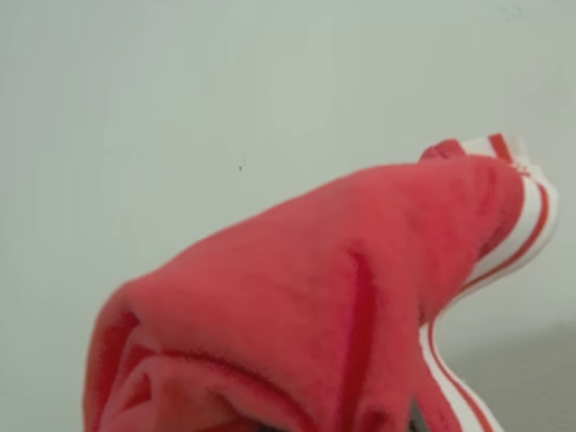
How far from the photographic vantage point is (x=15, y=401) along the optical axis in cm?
54.5

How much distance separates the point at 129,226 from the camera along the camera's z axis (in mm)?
580

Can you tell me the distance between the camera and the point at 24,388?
0.548 meters

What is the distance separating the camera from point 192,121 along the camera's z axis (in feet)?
1.959

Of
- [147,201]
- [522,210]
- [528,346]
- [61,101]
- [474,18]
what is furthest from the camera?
[528,346]

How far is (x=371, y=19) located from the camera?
69.9cm

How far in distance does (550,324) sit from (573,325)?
0.411 ft

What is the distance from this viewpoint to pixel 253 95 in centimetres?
63.3

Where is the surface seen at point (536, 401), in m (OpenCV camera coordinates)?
(0.324, 0.239, 0.664)

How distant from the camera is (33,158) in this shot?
515mm

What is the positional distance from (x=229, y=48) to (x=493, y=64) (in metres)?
0.446

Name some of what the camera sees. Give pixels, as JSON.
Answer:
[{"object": "garment", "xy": [303, 315]}]

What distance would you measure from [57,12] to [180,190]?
193 mm

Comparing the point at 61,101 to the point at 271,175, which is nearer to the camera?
the point at 61,101

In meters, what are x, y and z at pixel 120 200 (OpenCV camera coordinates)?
(-0.167, -0.014, 0.568)

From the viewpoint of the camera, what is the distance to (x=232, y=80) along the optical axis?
24.20 inches

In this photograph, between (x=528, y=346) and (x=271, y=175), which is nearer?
(x=271, y=175)

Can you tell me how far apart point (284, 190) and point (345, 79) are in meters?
0.155
